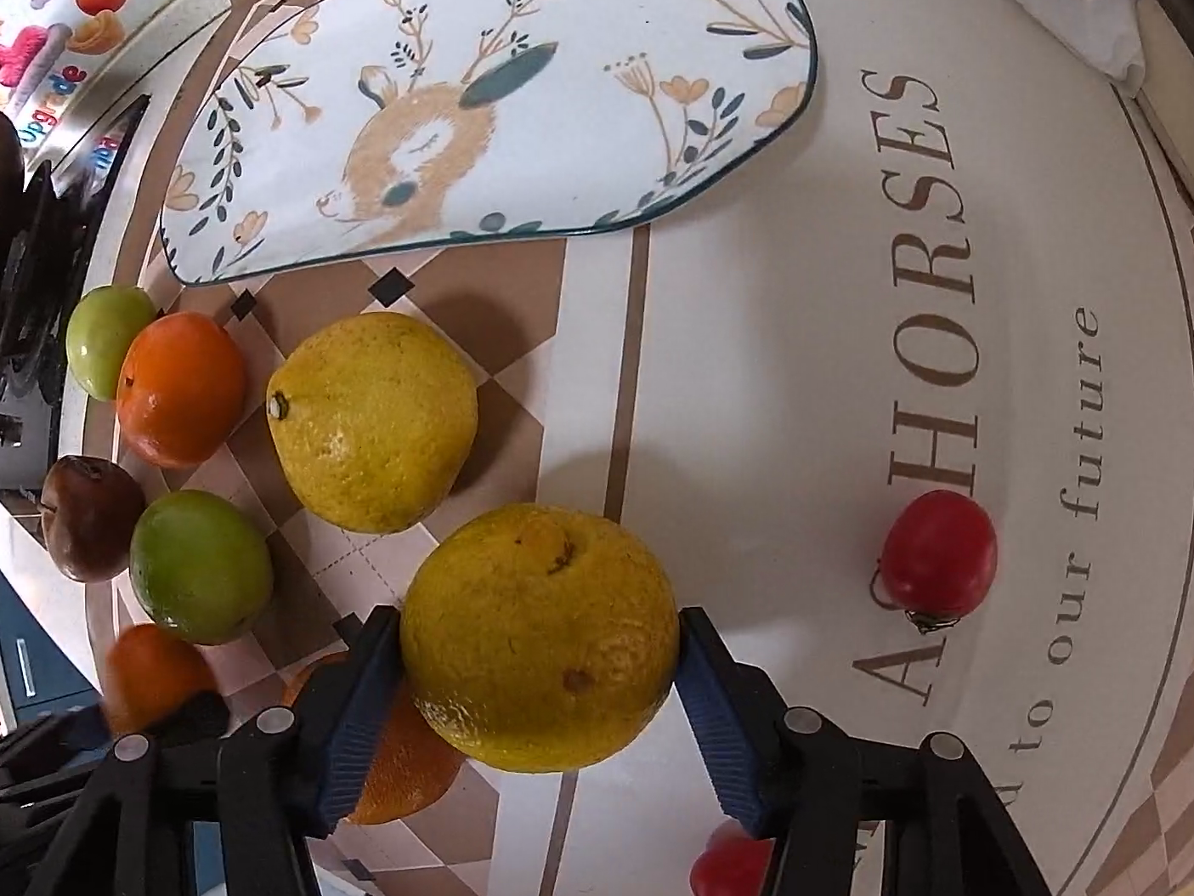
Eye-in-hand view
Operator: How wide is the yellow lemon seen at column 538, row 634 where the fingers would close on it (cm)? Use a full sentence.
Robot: From the image, the width of the yellow lemon seen at column 538, row 634 is estimated at 5.5 cm.
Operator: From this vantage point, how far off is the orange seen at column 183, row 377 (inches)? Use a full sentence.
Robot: The camera sees the orange seen at column 183, row 377 at a depth of 6.1 in.
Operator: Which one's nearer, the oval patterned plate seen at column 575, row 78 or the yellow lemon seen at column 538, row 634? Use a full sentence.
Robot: Looking at the oval patterned plate seen at column 575, row 78 and the yellow lemon seen at column 538, row 634, what sits nearer the lens is the yellow lemon.
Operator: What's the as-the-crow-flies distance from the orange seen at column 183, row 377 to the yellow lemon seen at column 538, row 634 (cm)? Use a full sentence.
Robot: The estimated distance from the yellow lemon seen at column 538, row 634 to the orange seen at column 183, row 377 is 15.7 cm.
